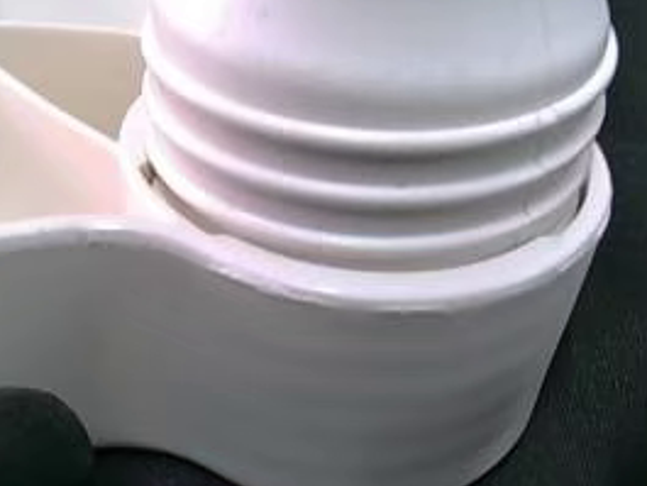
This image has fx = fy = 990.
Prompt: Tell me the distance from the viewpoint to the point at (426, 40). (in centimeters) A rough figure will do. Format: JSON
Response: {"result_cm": 9}

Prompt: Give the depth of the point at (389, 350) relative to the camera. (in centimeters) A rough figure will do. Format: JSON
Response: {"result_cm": 10}

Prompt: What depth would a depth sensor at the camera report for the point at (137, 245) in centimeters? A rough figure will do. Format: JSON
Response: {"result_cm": 10}

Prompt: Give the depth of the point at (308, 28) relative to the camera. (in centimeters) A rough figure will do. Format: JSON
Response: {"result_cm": 9}

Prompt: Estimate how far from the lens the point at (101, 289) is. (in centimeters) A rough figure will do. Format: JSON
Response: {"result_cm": 10}

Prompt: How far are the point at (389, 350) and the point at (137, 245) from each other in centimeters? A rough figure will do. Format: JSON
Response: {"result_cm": 3}

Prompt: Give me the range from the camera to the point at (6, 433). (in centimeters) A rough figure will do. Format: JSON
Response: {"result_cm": 8}

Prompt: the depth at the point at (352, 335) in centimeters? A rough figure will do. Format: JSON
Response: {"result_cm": 10}

